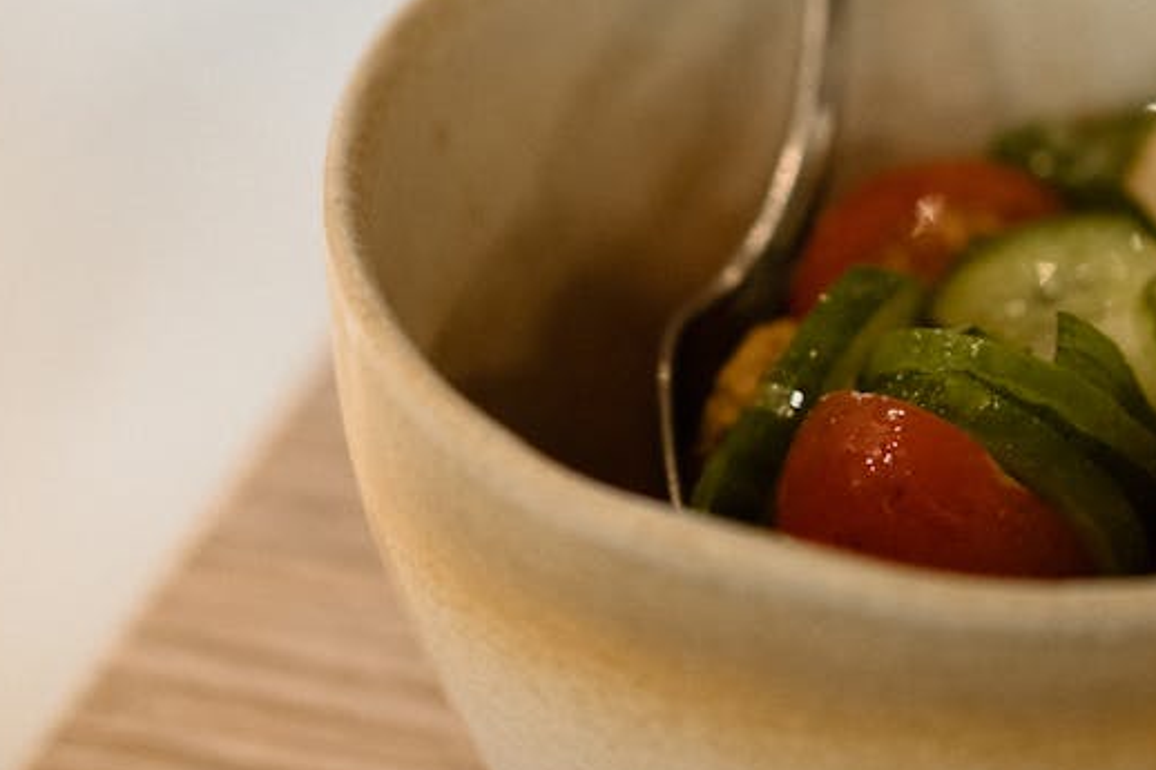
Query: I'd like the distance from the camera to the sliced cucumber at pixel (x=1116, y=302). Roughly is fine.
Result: 17 inches
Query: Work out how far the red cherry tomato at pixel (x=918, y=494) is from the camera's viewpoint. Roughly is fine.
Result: 15 inches
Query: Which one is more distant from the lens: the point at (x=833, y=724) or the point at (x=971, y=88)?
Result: the point at (x=971, y=88)
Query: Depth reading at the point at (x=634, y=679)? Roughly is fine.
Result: 14 inches
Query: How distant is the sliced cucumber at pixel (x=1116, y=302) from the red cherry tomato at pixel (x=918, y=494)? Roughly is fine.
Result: 2 inches
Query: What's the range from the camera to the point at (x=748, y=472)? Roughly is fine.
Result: 16 inches
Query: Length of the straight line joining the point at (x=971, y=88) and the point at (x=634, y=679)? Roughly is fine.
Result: 6 inches
